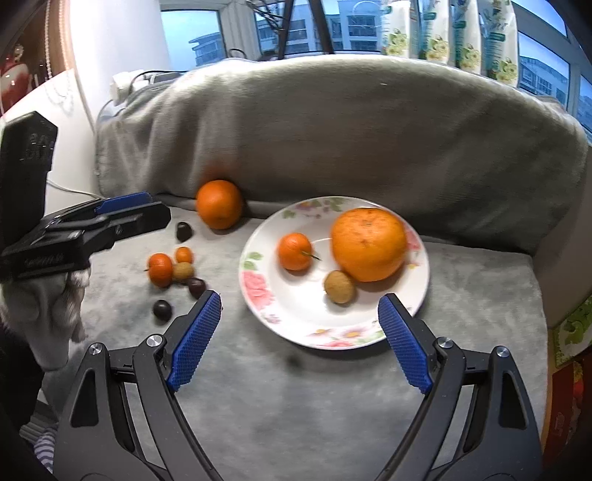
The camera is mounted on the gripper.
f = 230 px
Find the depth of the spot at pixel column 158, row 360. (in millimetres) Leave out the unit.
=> 60
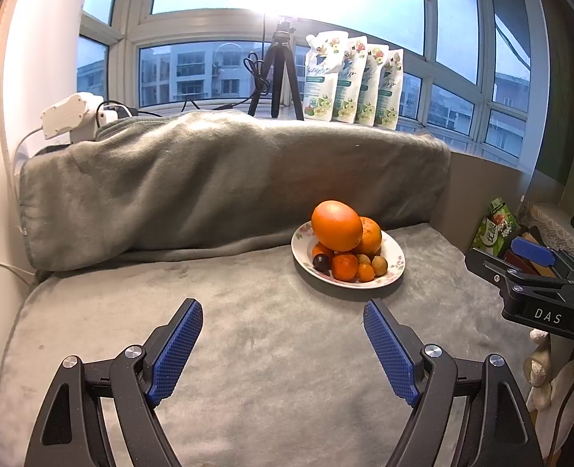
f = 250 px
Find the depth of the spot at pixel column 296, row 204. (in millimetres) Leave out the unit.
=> 388
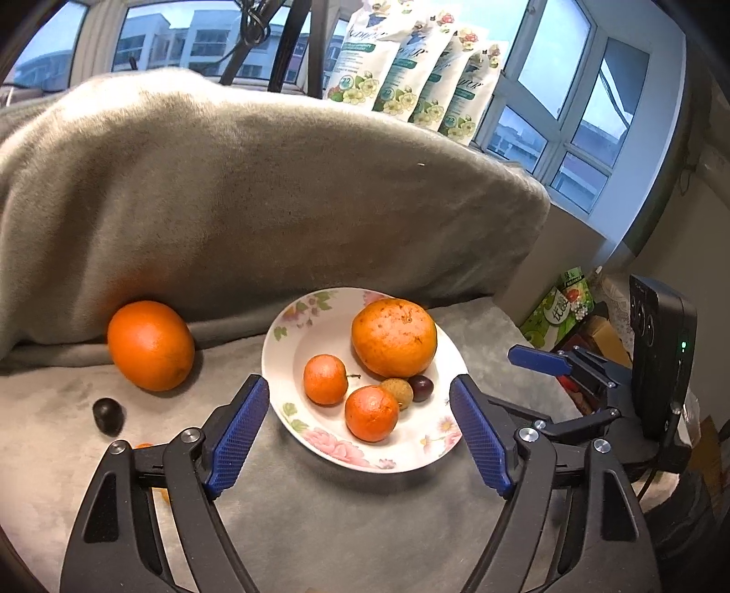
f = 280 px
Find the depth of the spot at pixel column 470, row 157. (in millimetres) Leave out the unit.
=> 219
